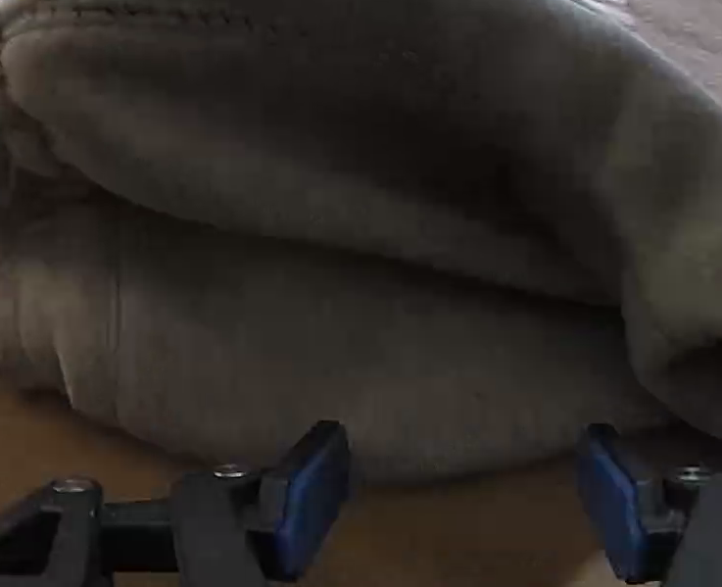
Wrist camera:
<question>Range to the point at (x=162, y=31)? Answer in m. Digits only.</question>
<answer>0.127</answer>
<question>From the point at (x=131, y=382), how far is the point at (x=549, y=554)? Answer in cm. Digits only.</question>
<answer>10.4</answer>
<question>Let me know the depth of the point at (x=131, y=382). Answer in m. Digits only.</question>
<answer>0.154</answer>
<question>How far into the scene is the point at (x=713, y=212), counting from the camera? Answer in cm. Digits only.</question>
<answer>12.7</answer>
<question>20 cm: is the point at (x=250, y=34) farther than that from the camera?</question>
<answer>No.</answer>
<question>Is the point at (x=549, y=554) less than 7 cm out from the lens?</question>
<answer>No.</answer>
